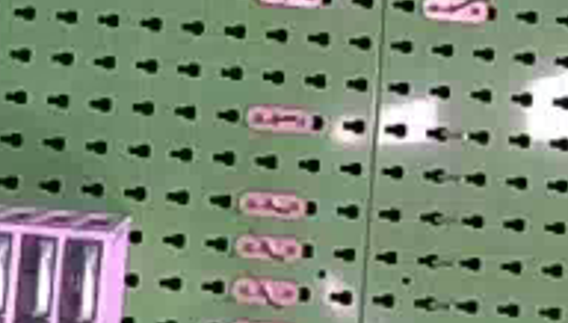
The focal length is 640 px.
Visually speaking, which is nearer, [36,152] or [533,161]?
[36,152]

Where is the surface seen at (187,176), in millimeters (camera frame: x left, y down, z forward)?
(114, 17, 742)

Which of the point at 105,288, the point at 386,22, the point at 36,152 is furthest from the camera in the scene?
the point at 386,22

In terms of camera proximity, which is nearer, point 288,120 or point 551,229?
point 288,120

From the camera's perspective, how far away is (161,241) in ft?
2.426

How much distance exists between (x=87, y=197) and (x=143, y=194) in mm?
66

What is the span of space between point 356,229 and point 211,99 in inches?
8.97

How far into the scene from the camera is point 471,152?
2.577 ft

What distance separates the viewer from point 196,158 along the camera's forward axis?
74.3cm

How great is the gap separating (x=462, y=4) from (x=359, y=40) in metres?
0.132

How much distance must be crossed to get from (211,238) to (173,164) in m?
0.097

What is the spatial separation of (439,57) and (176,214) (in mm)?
363

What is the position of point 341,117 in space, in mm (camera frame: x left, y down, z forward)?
(-66, -53, 764)

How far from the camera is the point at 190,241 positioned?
2.442ft

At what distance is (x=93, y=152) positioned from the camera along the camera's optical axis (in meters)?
0.728

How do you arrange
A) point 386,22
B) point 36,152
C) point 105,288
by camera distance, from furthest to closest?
point 386,22 > point 36,152 > point 105,288

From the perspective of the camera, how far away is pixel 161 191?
29.08 inches

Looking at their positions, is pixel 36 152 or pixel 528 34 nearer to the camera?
pixel 36 152

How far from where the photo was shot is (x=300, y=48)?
2.479 ft

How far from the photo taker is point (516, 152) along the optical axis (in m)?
0.792

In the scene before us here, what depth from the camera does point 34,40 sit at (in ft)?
2.343

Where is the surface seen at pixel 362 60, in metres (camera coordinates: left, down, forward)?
(-0.091, -0.120, 0.765)

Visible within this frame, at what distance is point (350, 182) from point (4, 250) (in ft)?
1.284
